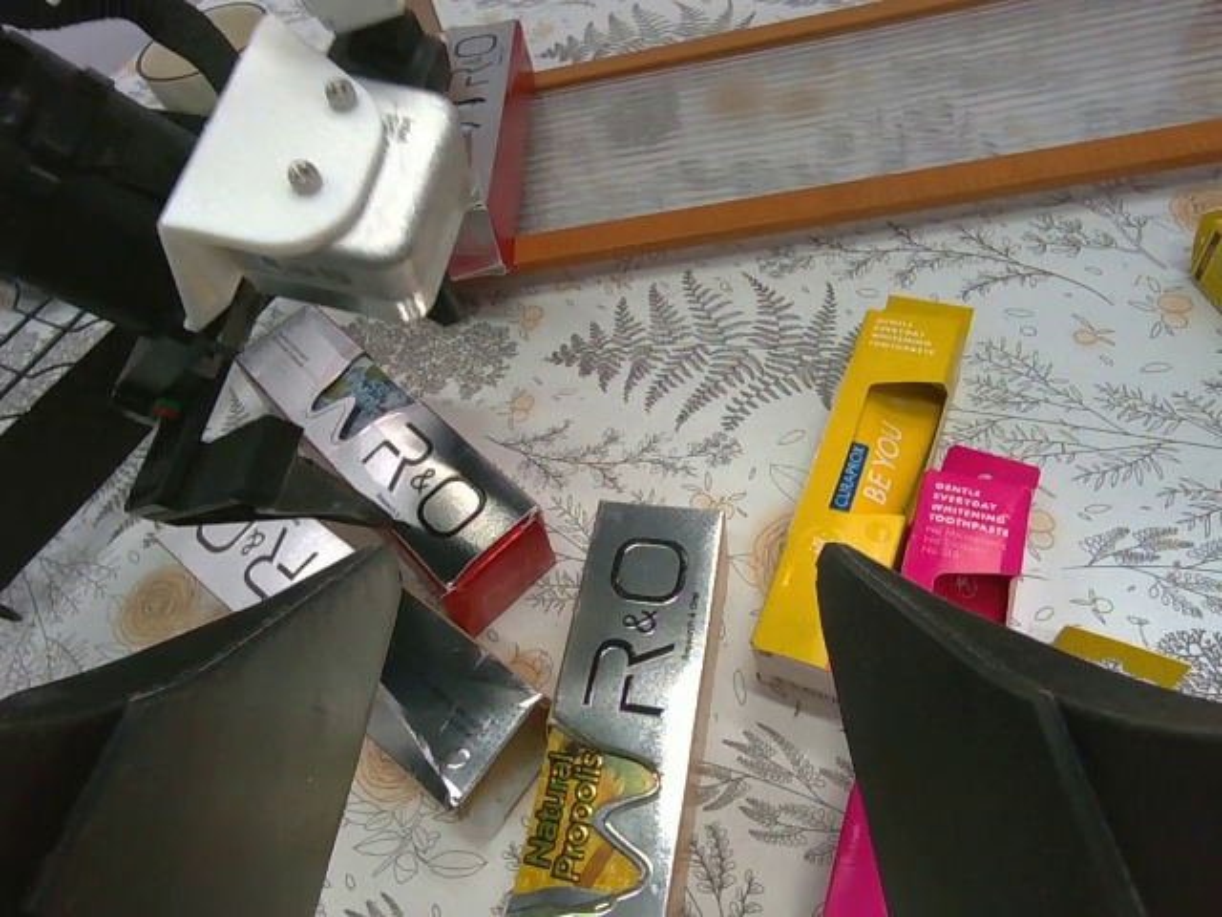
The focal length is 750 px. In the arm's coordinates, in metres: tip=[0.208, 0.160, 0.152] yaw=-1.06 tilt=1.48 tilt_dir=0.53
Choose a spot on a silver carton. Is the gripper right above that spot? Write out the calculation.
Silver carton: pixel (608, 830)
Going straight down, the gripper lands at: (676, 713)
Gap right in the picture ≈ -0.022 m
Gap up in the picture ≈ -0.033 m
Picture right, in the arm's axes = (cos(yaw), sin(yaw)) = (cos(-1.06), sin(-1.06)) = (0.489, -0.872)
Picture up, in the arm's axes = (-sin(yaw), cos(yaw)) = (0.872, 0.489)
Move = gap right × picture right + gap up × picture up = -0.022 × (0.489, -0.872) + (-0.033) × (0.872, 0.489) = (-0.040, 0.003) m
Goal = tip + move = (0.208, 0.160) + (-0.040, 0.003) = (0.168, 0.163) m
Length of the move = √((-0.040)² + 0.003²) = 0.040 m
Lined up (within 0.02 m)? 0.040 ≥ 0.02, so no
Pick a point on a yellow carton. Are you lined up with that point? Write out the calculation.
Yellow carton: pixel (892, 400)
Going straight down, the gripper lands at: (676, 713)
Gap right in the picture ≈ 0.090 m
Gap up in the picture ≈ 0.122 m
Picture right, in the arm's axes = (cos(yaw), sin(yaw)) = (cos(-1.06), sin(-1.06)) = (0.489, -0.872)
Picture up, in the arm's axes = (-sin(yaw), cos(yaw)) = (0.872, 0.489)
Move = gap right × picture right + gap up × picture up = 0.090 × (0.489, -0.872) + 0.122 × (0.872, 0.489) = (0.150, -0.019) m
Goal = tip + move = (0.208, 0.160) + (0.150, -0.019) = (0.358, 0.141) m
Length of the move = √(0.150² + (-0.019)²) = 0.151 m
Lined up (within 0.02 m)? 0.151 ≥ 0.02, so no
